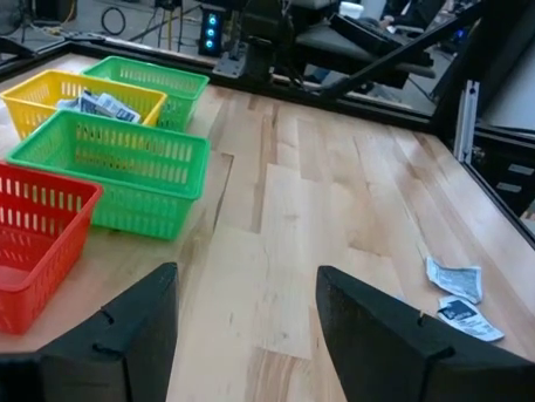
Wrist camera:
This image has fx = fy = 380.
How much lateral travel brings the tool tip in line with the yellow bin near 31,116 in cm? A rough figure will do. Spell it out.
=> Left twenty-two centimetres.
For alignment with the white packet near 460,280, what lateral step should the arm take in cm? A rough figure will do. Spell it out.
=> Right twenty-three centimetres.
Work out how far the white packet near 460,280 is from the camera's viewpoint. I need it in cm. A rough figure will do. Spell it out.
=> Thirty-seven centimetres.
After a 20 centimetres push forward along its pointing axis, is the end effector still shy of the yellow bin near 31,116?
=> Yes.
